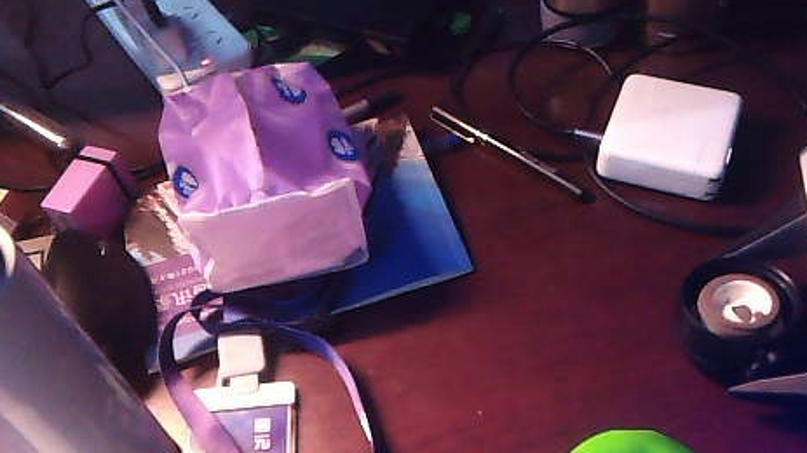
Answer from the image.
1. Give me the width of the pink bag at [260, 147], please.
roughly 11.6cm
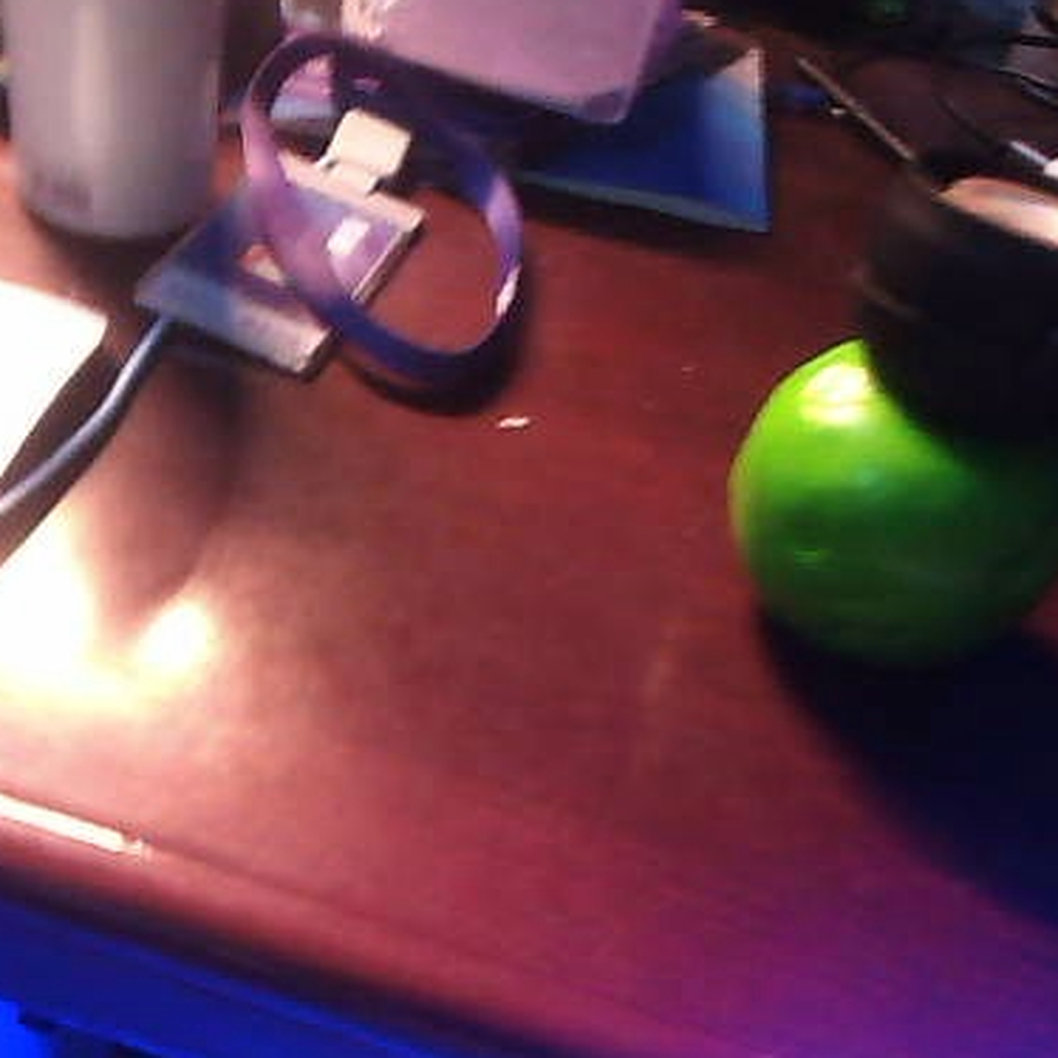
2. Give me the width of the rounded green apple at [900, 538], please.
roughly 7.7cm
